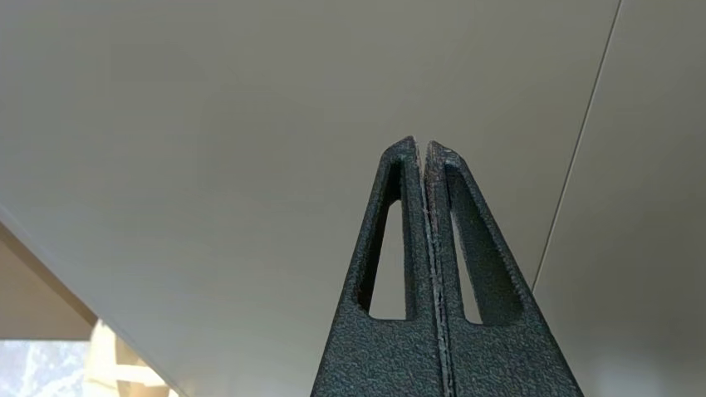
Quick check: how far is the point at 353,79 from the point at 155,78, in centimetres? Tell me briefly. Roughly 14.6 cm.
What is the direct line distance between the point at 634,31 and the point at 551,63, in centimetres? Tell me briefly. I'd say 4.7 cm.
depth of the point at 353,79
In centimetres, please. Tell me briefly. 35.2 cm or so.
The point at 155,78 or the point at 175,183: which one is farther away from the camera? Tell me briefly. The point at 175,183 is further away.
